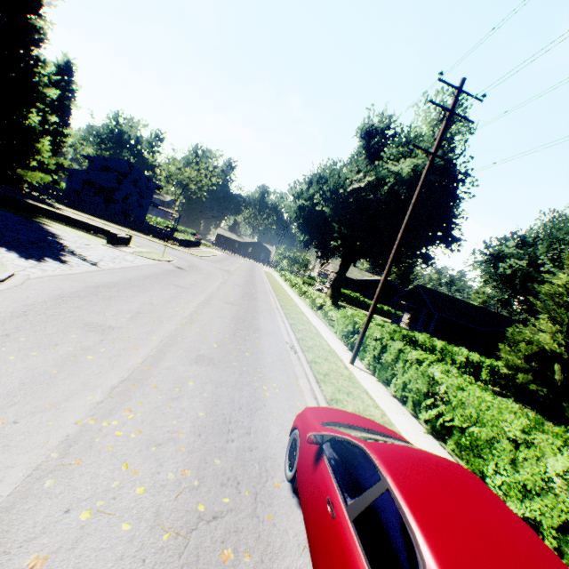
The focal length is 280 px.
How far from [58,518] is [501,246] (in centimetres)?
4804

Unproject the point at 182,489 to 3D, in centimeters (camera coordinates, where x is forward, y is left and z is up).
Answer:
(359, 128, -259)

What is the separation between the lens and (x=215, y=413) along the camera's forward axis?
211 inches

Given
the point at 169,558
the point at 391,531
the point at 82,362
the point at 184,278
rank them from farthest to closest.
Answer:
the point at 184,278 → the point at 82,362 → the point at 169,558 → the point at 391,531

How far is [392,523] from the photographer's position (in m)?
2.35

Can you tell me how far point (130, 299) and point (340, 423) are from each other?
28.3 ft

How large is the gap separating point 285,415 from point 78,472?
3845 millimetres

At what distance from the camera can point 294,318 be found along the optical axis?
1725 centimetres

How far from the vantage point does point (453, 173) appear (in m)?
32.1

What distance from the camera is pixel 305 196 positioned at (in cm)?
3391

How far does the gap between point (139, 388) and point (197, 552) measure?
3.05 m

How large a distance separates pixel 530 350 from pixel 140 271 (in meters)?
22.1

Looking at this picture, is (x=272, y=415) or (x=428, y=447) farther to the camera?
(x=428, y=447)

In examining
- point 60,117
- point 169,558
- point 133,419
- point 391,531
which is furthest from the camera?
point 60,117

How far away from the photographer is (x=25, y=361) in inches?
192

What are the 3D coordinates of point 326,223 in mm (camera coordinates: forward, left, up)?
(33750, -5010, 7225)

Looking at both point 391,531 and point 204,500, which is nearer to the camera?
point 391,531

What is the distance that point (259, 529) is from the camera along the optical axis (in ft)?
11.3

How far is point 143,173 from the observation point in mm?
50094

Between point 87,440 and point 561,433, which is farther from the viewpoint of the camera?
point 561,433

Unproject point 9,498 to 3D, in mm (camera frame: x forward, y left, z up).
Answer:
(2818, 2726, -2118)

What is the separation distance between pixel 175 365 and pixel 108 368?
4.65ft

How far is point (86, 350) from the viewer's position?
19.3 feet
